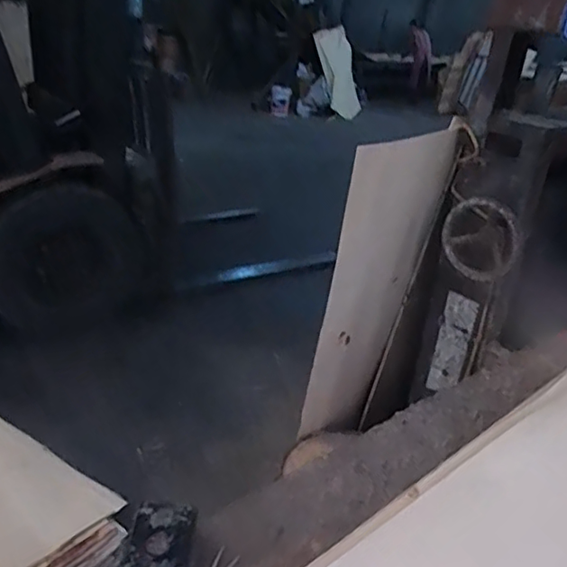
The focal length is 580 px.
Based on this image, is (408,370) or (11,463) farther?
(408,370)

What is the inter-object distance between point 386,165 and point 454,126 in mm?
205

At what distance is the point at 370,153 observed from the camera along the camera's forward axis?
106.3cm

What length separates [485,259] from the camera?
1.205m

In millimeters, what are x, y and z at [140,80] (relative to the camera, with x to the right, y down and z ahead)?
(-583, -825, 2344)

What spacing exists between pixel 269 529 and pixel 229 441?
1319 millimetres

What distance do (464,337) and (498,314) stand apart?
0.344 ft

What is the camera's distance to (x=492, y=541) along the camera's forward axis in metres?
0.621

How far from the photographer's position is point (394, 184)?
1131 mm

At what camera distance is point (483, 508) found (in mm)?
647

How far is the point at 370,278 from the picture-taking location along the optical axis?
128.0 centimetres

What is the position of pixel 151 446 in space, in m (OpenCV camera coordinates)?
(-0.456, 0.566, 2.002)

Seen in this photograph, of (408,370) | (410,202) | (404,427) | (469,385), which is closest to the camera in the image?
(404,427)

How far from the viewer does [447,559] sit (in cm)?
58.5

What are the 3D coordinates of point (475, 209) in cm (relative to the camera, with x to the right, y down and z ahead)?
(38.8, -14.9, 116.6)

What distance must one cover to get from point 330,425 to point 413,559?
0.998m

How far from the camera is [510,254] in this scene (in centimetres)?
114.4

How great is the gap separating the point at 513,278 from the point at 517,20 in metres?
0.497

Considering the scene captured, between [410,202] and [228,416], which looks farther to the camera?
[228,416]

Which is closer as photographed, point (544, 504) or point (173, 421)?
point (544, 504)

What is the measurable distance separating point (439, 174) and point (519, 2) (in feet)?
1.128

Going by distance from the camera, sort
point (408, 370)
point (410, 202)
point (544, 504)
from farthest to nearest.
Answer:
point (408, 370) > point (410, 202) > point (544, 504)

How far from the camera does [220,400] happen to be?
2.212m
